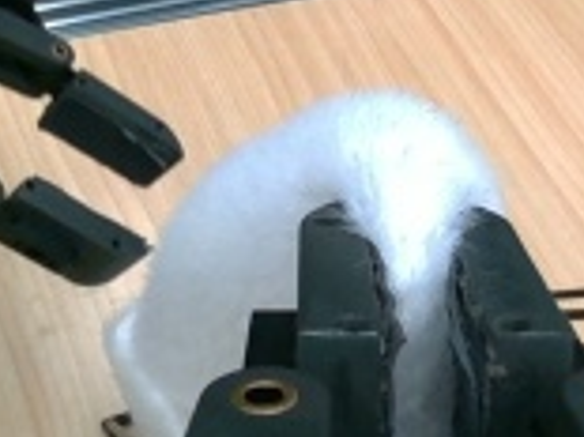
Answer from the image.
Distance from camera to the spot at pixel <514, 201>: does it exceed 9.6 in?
yep

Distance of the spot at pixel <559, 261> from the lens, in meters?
0.398 m

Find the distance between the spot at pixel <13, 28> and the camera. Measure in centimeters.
23.6 cm

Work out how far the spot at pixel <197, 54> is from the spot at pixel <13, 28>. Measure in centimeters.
22.0 cm

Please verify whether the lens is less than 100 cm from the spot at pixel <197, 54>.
yep

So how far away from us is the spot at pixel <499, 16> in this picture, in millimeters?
500 mm

